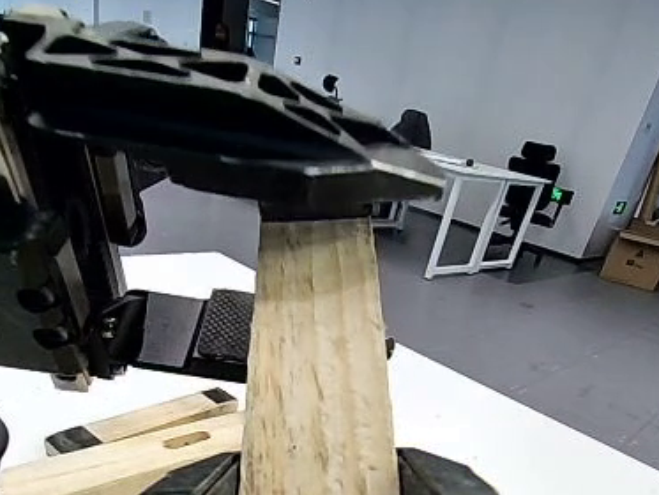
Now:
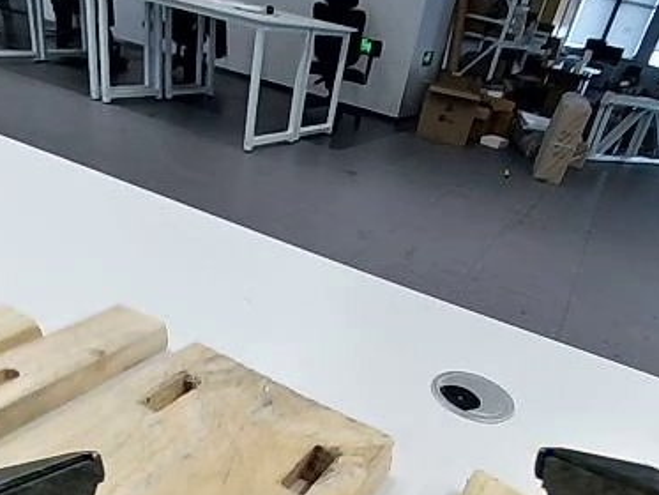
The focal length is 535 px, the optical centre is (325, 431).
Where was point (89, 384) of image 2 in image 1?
out of view
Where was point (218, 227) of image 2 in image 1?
[442, 373]
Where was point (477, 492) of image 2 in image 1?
out of view
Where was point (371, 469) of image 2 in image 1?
out of view
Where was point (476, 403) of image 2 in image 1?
out of view
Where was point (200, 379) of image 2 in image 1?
out of view
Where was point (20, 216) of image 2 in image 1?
hidden
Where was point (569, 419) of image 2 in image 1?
out of view
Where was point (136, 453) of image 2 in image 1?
out of view
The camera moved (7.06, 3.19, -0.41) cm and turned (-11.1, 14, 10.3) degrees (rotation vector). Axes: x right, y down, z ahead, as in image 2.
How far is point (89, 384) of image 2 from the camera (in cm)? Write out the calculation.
Same point in image 1: out of view, so can't triangulate
Estimated depth ≈ 30.7 cm
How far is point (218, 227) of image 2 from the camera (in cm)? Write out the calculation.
Same point in image 1: (442, 373)
Lens distortion: small
Without the rotation = (442, 373) rotated by (11.1, -14, -10.3) degrees = (290, 258)
Parallax in x = 290 - 218 = 72 px
Pixels from centre = 290 - 325 = -35 px
Depth = (focal length × move right - pixels from centre × move ahead) / parallax = (535 × 7.06 - (-35) × (-0.41)) / 72 = (3777.1 - 14.35) / 72 = 3762.75 / 72 = 52.3 cm
